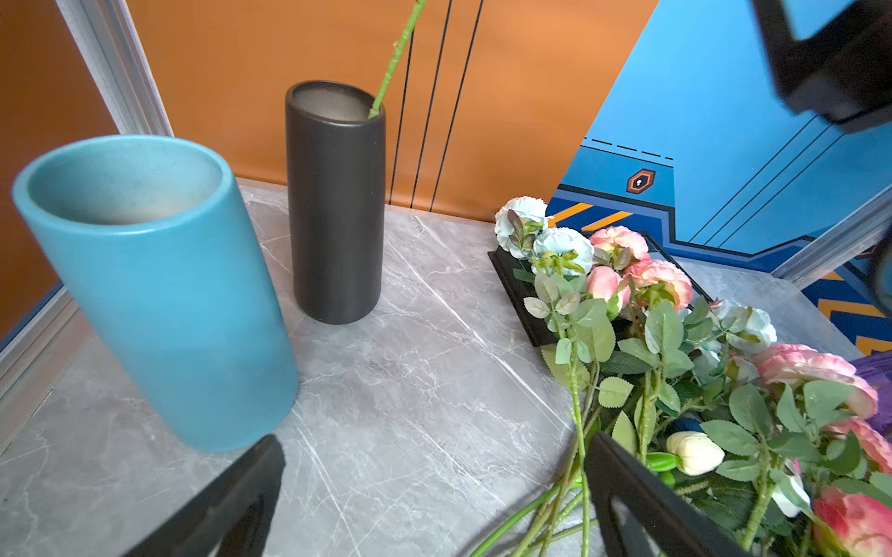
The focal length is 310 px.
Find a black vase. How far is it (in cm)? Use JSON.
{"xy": [332, 138], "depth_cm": 21.2}
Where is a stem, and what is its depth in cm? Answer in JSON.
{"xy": [376, 109], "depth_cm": 22.2}
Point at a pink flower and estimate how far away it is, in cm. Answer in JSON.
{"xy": [652, 271], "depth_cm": 39.2}
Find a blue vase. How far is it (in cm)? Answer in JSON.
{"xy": [131, 205], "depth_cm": 15.8}
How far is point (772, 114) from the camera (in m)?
0.458
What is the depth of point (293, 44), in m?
0.382
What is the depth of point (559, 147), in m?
0.484
